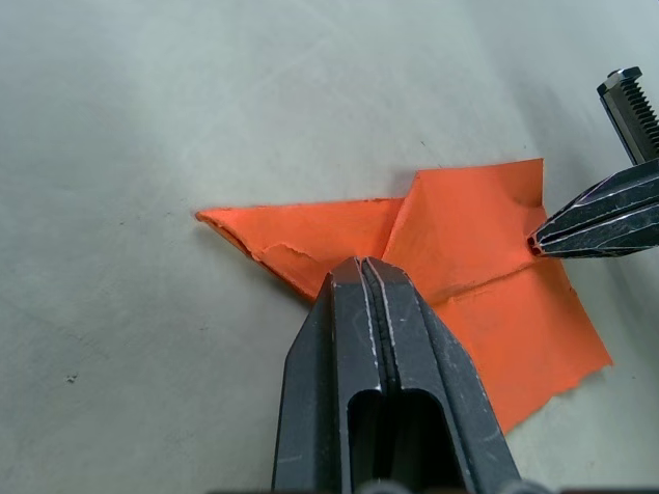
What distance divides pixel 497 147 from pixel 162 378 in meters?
0.152

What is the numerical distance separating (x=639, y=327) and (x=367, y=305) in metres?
0.178

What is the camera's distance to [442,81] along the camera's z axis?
0.544 ft

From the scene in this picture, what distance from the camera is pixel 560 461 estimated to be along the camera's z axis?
0.127 meters

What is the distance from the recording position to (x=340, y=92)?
0.132 m

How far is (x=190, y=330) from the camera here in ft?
0.280

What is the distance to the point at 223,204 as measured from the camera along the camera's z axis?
0.320 ft

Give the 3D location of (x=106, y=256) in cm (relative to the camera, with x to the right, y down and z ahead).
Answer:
(-4.5, 0.2, 8.2)

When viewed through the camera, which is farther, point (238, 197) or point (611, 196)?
point (611, 196)

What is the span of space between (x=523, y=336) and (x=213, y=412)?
10.4cm

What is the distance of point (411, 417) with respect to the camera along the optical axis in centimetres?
6.1

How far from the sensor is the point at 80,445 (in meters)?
0.071

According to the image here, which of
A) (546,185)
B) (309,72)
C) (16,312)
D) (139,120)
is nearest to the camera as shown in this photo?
(16,312)

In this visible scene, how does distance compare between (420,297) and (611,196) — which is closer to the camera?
(420,297)

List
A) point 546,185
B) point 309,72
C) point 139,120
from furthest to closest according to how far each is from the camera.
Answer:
1. point 546,185
2. point 309,72
3. point 139,120

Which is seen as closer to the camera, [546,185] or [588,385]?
[588,385]

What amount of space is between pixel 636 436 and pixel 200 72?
7.65 inches

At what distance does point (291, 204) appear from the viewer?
4.17 inches

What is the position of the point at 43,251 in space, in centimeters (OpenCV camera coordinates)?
(-5.5, 0.1, 7.7)

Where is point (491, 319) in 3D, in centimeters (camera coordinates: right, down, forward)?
(5.1, 2.3, 12.8)

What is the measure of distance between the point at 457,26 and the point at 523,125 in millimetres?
55

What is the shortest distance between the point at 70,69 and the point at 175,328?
6.2cm

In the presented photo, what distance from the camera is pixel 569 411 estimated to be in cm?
13.7
